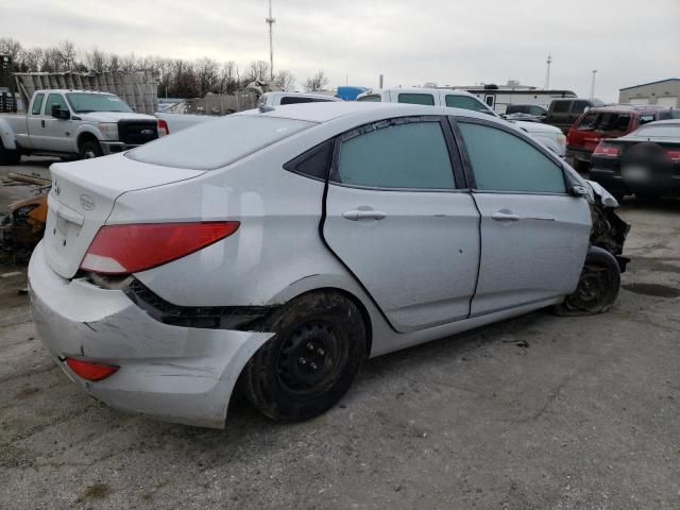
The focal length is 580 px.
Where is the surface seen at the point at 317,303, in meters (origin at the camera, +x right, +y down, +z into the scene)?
(-0.11, 0.23, 2.78)

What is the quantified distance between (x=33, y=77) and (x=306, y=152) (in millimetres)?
20685

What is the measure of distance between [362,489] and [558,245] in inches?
91.0

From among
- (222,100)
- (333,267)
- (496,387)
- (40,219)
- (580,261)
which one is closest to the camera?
(333,267)

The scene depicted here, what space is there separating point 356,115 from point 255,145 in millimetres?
606

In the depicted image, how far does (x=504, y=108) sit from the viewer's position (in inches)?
1334

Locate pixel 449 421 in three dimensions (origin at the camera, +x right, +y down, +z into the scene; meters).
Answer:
(0.57, 0.86, 3.00)

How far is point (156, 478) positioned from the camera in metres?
2.52

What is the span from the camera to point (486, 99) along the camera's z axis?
30891 mm

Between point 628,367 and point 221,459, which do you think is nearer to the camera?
point 221,459

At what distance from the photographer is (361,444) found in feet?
9.13

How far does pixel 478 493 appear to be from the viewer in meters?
2.46

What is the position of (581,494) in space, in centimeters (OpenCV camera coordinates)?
(103, 102, 245)

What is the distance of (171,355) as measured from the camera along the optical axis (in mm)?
2443

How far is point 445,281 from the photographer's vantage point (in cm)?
333

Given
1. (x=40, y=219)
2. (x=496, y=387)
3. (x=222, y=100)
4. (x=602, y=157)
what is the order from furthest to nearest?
(x=222, y=100) > (x=602, y=157) > (x=40, y=219) > (x=496, y=387)

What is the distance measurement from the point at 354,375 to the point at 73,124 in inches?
453

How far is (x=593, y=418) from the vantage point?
3.06 m

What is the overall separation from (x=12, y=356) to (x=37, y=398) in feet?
2.33

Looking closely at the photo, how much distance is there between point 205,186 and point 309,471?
135cm

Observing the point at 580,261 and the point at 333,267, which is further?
the point at 580,261

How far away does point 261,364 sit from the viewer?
2.64 metres

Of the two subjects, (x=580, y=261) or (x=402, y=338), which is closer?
(x=402, y=338)
